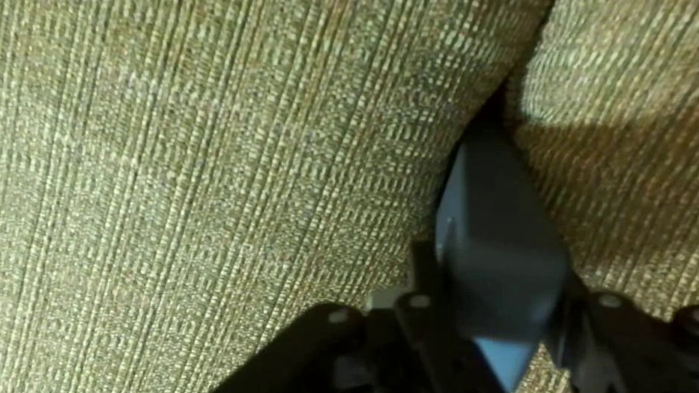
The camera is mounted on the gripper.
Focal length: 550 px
1. how about the black remote near (506, 248), is it farther than 0.07 meters from the camera
True or false?
True
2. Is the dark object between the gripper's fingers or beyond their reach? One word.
Between
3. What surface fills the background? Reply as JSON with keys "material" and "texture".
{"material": "fabric", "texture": "ribbed"}
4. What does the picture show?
A close-up of a gripper at a dark, smooth object wedged in a crevice of woven, ribbed fabric.
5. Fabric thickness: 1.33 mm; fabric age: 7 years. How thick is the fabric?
1.33 mm
